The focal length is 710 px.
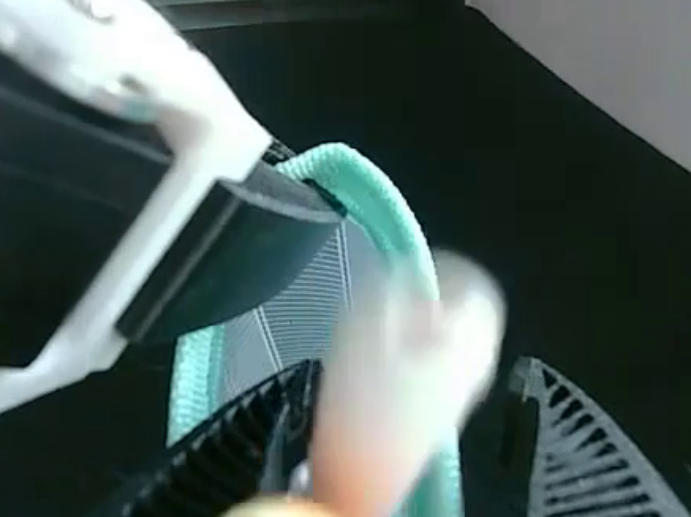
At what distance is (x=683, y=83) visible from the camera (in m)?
0.556

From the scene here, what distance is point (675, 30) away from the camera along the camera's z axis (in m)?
0.552

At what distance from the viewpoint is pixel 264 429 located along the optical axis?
0.111 metres

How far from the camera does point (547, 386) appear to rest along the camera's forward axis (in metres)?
0.122

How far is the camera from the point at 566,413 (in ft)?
0.369

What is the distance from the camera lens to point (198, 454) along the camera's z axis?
0.103 metres

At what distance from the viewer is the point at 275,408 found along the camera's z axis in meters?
0.113

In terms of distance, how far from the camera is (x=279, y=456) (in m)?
0.108
